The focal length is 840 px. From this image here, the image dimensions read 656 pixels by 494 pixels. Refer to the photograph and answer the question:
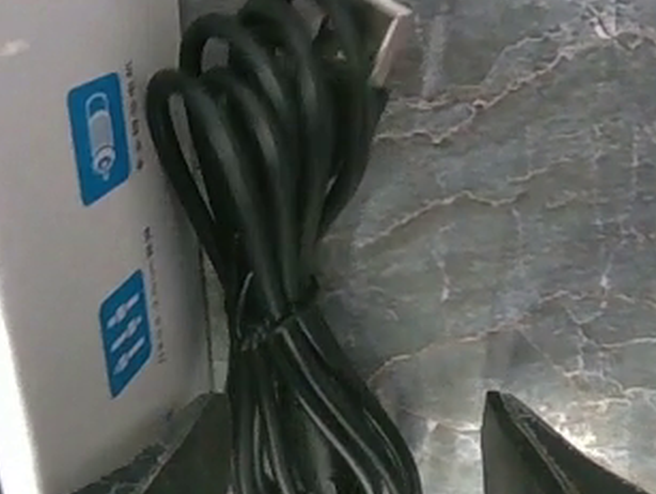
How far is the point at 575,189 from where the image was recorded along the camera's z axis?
13.7 cm

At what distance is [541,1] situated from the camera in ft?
0.420

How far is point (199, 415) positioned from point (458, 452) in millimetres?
57

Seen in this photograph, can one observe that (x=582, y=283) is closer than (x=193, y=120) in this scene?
No

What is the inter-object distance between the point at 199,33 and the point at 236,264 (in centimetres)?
3.5

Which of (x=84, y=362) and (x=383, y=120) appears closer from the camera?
(x=84, y=362)

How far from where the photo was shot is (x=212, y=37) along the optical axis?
0.421 feet

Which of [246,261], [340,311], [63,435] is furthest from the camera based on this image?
[340,311]

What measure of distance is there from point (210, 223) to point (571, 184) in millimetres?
59

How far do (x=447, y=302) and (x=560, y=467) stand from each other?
0.165 feet

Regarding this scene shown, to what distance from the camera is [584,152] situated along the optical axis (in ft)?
0.442

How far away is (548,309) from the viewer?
14.6 centimetres

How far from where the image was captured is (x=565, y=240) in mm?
141

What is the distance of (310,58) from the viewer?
121mm

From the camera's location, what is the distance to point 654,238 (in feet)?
0.449

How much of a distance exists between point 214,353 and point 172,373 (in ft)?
0.062

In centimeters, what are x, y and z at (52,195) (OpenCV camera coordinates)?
(-3.3, -0.6, 10.4)

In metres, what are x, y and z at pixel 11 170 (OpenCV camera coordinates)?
(-0.035, -0.008, 0.096)

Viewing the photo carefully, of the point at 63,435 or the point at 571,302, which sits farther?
the point at 571,302

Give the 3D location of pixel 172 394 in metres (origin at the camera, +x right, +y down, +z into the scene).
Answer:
(-0.026, 0.025, 0.140)

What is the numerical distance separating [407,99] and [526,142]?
2.1 cm

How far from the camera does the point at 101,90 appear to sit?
0.114m

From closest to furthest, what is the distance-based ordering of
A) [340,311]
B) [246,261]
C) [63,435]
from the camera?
[63,435], [246,261], [340,311]
